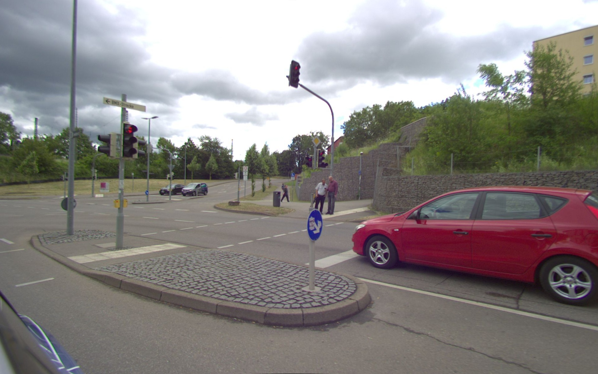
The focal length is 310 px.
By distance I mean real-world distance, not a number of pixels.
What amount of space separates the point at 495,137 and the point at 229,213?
1318 cm

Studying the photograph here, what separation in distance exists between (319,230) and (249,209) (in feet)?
26.3

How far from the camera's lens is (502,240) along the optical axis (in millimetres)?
4299

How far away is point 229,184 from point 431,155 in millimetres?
65227

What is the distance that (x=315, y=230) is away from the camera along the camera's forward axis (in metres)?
9.98

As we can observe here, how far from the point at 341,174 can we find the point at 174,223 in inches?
697

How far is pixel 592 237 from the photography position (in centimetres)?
367

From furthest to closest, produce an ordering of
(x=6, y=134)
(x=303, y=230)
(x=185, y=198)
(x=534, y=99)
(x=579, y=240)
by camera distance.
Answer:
1. (x=6, y=134)
2. (x=185, y=198)
3. (x=534, y=99)
4. (x=303, y=230)
5. (x=579, y=240)

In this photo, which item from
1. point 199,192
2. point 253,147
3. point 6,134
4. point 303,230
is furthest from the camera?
point 6,134

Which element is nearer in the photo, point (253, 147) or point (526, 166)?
point (526, 166)

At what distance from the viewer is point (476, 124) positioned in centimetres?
1466

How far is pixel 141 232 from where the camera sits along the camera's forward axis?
407 inches

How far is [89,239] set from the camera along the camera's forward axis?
859cm

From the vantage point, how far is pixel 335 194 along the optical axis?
15130 millimetres

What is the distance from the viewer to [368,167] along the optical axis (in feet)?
89.7

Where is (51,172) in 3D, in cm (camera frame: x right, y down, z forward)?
(-4535, -247, 5793)

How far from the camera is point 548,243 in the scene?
12.9 feet

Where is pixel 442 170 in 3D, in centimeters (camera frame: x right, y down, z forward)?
(703, -72, 1473)

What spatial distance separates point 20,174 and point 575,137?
71110 mm

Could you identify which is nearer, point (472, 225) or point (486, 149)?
point (472, 225)

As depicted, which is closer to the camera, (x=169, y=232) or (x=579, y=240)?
(x=579, y=240)

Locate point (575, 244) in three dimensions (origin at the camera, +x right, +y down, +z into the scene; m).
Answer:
(3.40, 0.68, 3.76)

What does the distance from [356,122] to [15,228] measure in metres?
67.3
